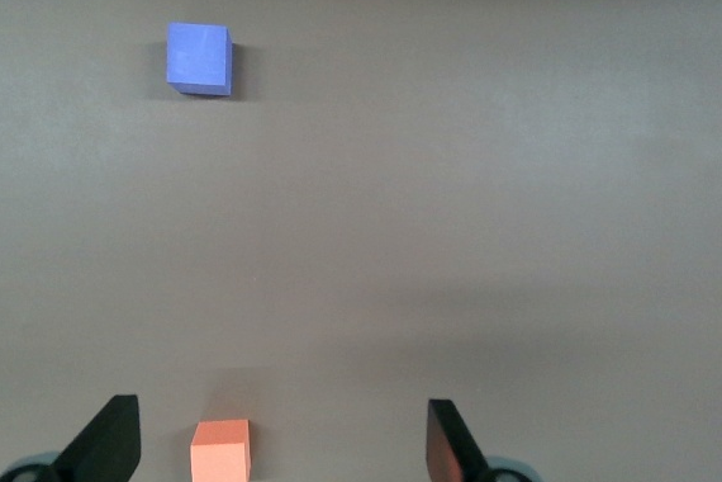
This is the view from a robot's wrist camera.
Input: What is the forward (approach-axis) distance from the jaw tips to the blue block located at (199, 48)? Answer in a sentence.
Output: Moving straight along its axis, the tool tip reaches the level of the blue block located at (199, 48) after 35.9 centimetres.
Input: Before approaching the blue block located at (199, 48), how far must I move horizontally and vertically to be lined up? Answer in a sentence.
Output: In the wrist camera view, aligning the jaws with the blue block located at (199, 48) takes a move of 10.8 centimetres left and 20.3 centimetres up.
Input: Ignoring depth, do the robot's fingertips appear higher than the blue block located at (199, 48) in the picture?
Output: No.
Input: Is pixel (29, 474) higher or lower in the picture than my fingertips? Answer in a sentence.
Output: Pixel (29, 474) is lower in the picture.
